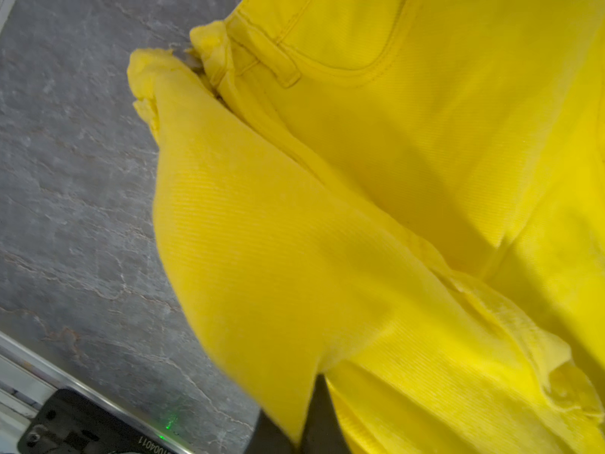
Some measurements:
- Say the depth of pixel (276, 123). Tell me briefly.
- Pixel (276, 123) sits about 6.3 in away.
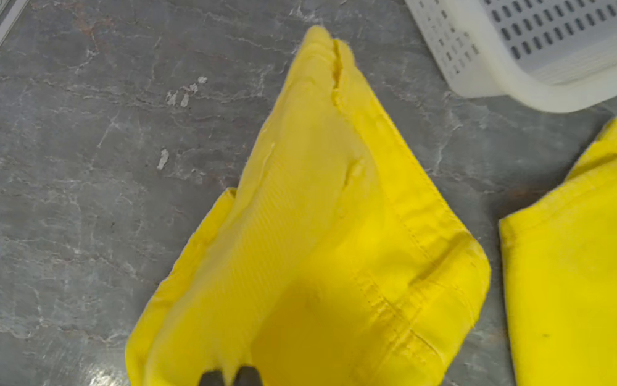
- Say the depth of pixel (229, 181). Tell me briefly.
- Pixel (229, 181) sits about 12.4 in away.
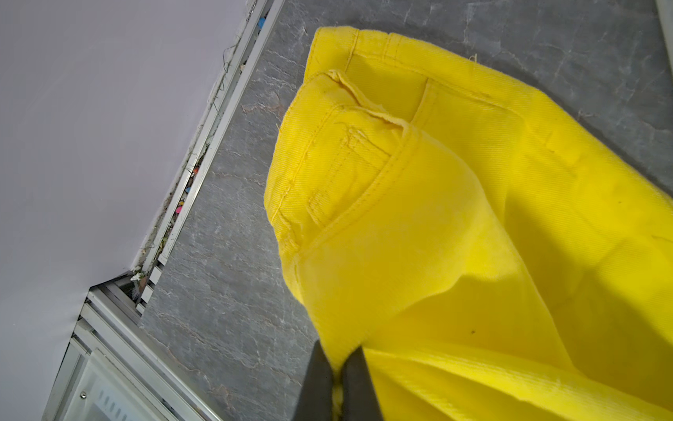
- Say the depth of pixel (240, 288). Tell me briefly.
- Pixel (240, 288) sits about 10.7 in away.
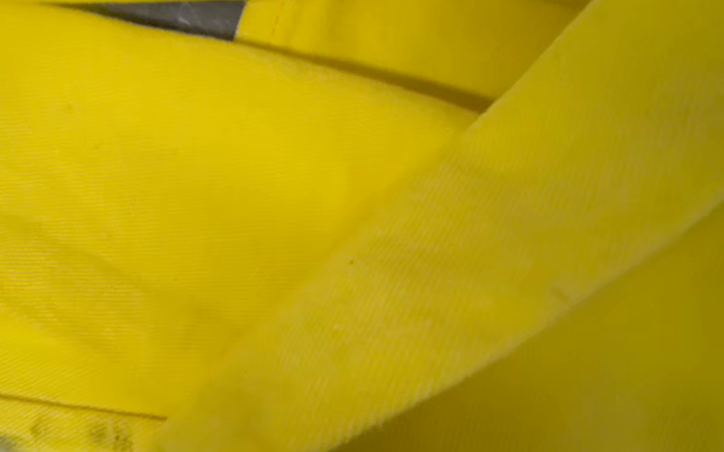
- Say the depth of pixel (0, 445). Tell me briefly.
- Pixel (0, 445) sits about 5.8 in away.
